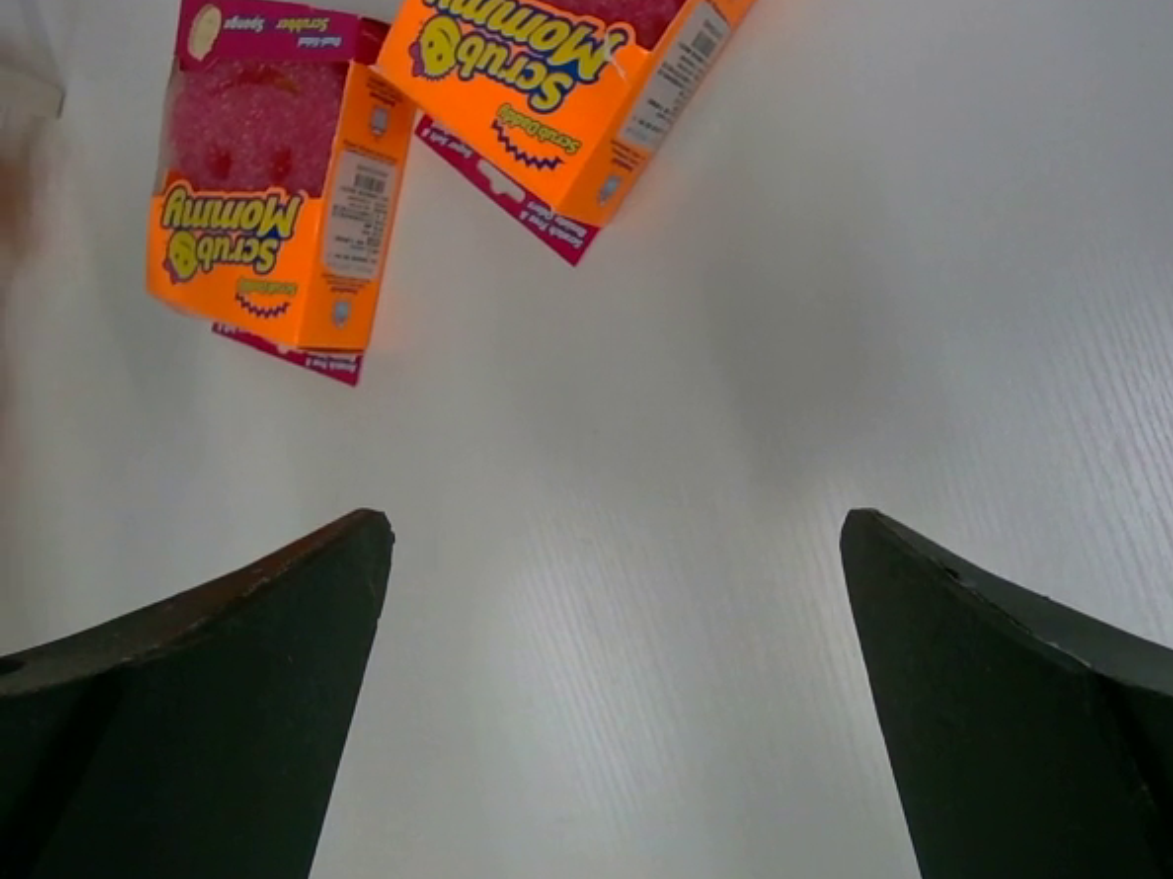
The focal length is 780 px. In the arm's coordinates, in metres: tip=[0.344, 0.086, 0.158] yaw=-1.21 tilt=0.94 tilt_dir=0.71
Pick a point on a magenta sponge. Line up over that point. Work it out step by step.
Magenta sponge: at (251, 121)
Spot straight below the gripper: (783, 472)
Gap right in the picture ≈ -0.213 m
Gap up in the picture ≈ 0.141 m
Picture right, in the arm's axes = (cos(yaw), sin(yaw)) = (cos(-1.21), sin(-1.21)) = (0.353, -0.936)
Picture up, in the arm's axes = (-sin(yaw), cos(yaw)) = (0.936, 0.353)
Move = gap right × picture right + gap up × picture up = -0.213 × (0.353, -0.936) + 0.141 × (0.936, 0.353) = (0.057, 0.249) m
New position = tip + move = (0.344, 0.086) + (0.057, 0.249) = (0.401, 0.335) m
Length of the move = √(0.057² + 0.249²) = 0.255 m
Lined up before moving (within 0.02 m)? 0.255 ≥ 0.02, so no
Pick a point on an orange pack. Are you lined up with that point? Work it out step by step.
Orange pack: at (287, 135)
Spot straight below the gripper: (783, 472)
Gap right in the picture ≈ -0.194 m
Gap up in the picture ≈ 0.133 m
Picture right, in the arm's axes = (cos(yaw), sin(yaw)) = (cos(-1.21), sin(-1.21)) = (0.353, -0.936)
Picture up, in the arm's axes = (-sin(yaw), cos(yaw)) = (0.936, 0.353)
Move = gap right × picture right + gap up × picture up = -0.194 × (0.353, -0.936) + 0.133 × (0.936, 0.353) = (0.056, 0.229) m
New position = tip + move = (0.344, 0.086) + (0.056, 0.229) = (0.400, 0.315) m
Length of the move = √(0.056² + 0.229²) = 0.236 m
Lined up (within 0.02 m)? 0.236 ≥ 0.02, so no
